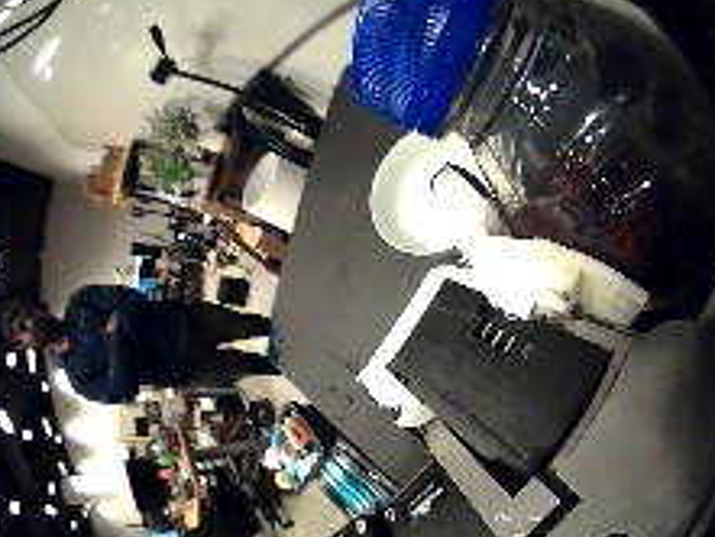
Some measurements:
point [373, 454] z-depth: 13 in
lens-to-point [260, 127] distance: 42 in
farther from lens, point [302, 499] or point [338, 383]: Point [302, 499]
point [215, 169] range from camera: 44 in
Euclidean point [338, 383]–point [260, 127]: 47 in
depth of point [367, 257]: 18 in
point [218, 405] depth estimate: 101 in
